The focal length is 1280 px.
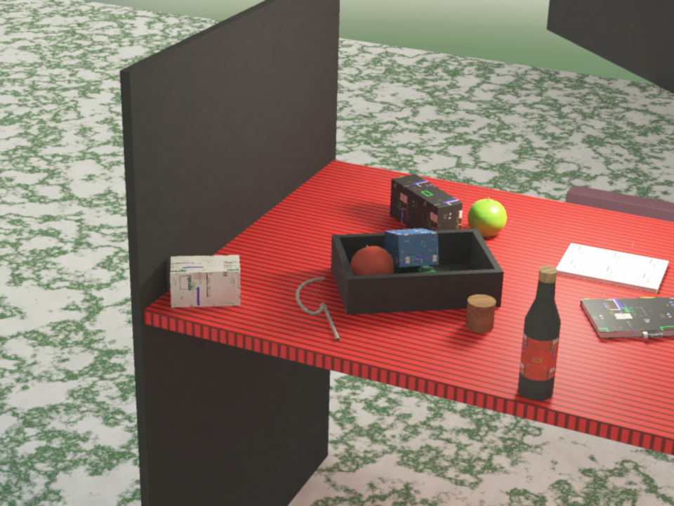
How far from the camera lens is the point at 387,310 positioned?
95.35 inches

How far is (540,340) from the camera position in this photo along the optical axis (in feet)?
6.898

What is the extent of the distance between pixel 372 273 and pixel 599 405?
50.7 cm

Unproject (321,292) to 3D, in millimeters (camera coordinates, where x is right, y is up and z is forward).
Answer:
(-29, -76, 2495)

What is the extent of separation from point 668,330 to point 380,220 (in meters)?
0.719

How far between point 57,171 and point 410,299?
3244 millimetres

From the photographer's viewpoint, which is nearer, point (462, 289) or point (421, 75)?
point (462, 289)

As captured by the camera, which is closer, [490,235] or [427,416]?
[490,235]

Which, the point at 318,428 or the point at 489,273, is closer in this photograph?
the point at 489,273

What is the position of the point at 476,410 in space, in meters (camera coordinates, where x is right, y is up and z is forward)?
(0.408, -0.460, 3.751)

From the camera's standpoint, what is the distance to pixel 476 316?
2349 mm

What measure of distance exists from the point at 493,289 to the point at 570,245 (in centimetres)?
33.3

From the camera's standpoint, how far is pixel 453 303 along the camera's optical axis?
2.438m

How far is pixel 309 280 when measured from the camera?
252.4 centimetres

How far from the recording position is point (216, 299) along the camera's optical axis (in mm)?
2423

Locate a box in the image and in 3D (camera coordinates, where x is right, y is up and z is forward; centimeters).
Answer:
(205, 281), at (-24.7, -5.3, 240.4)

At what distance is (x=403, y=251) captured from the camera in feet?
7.958

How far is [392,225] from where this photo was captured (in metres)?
2.789
